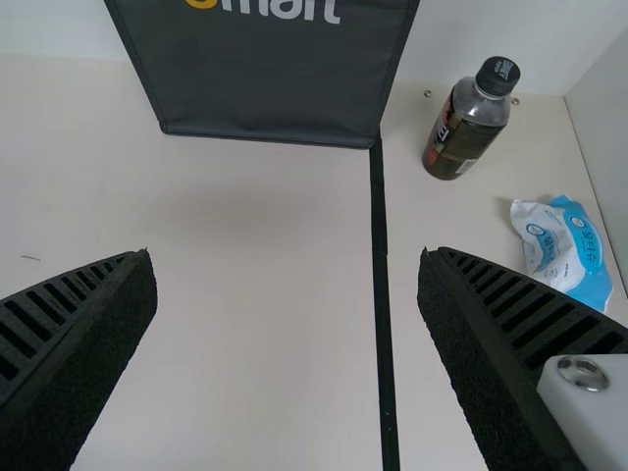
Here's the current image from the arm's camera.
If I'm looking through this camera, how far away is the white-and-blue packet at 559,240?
From the viewpoint of this photo, the white-and-blue packet at 559,240 is 43 cm away.
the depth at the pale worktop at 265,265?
Along the camera's viewing axis, the pale worktop at 265,265 is 46 cm out.
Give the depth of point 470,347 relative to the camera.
Point 470,347 appears at a camera distance of 8 cm.
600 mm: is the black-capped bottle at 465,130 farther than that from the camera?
No.
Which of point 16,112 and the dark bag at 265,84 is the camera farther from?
When point 16,112 and the dark bag at 265,84 are compared by camera distance, the farther is point 16,112.
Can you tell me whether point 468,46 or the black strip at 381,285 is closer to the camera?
Between point 468,46 and the black strip at 381,285, the one that comes first in depth is the black strip at 381,285.
